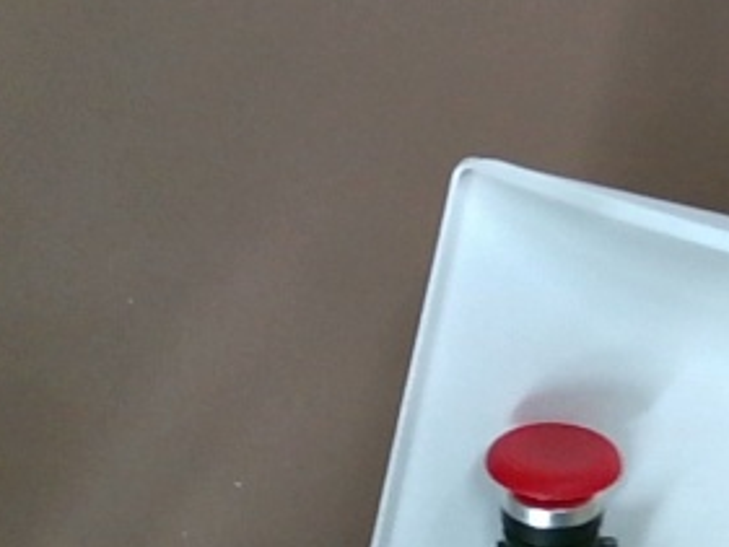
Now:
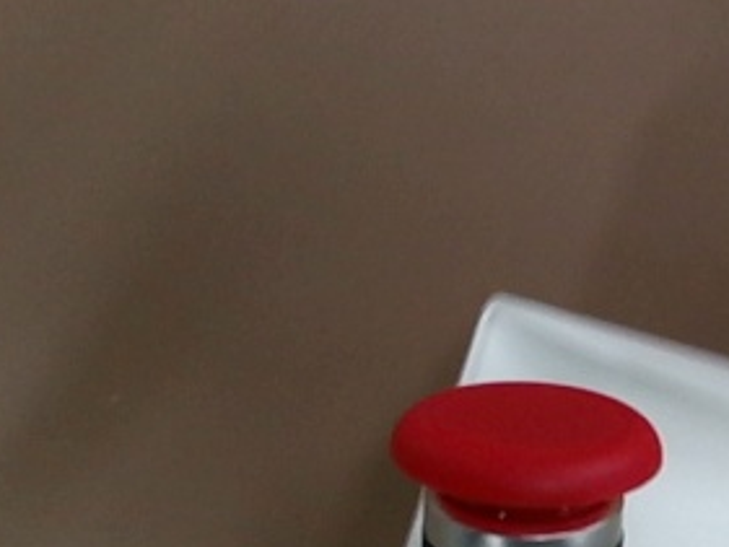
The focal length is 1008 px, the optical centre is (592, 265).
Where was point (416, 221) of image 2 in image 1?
[412, 103]
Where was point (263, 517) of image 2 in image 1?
[288, 408]
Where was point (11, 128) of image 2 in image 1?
out of view
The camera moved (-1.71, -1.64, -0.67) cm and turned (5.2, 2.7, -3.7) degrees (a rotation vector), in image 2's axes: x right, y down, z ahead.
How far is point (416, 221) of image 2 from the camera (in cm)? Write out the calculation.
In image 1: (412, 103)
Lens distortion: small
Corrected for the turn = (412, 103) rotated by (-5.2, -2.7, 3.7) degrees = (373, 182)
Disparity in x = 373 - 416 = -43 px
Pixels from centre = 373 - 592 = -219 px
Depth = (focal length * move right - pixels from centre * move ahead) / disparity = (1008 * (-1.71) - (-219) * (-0.67)) / (-43) = (-1723.68 - 146.73) / (-43) = -1870.41 / (-43) = 43.5 cm
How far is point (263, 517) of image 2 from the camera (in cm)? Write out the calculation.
In image 1: (288, 408)
Lens distortion: small
Corrected for the turn = (288, 408) rotated by (-5.2, -2.7, 3.7) degrees = (218, 484)
Disparity in x = 218 - 263 = -45 px
Pixels from centre = 218 - 592 = -374 px
Depth = (focal length * move right - pixels from centre * move ahead) / disparity = (1008 * (-1.71) - (-374) * (-0.67)) / (-45) = (-1723.68 - 250.58) / (-45) = -1974.26 / (-45) = 43.9 cm
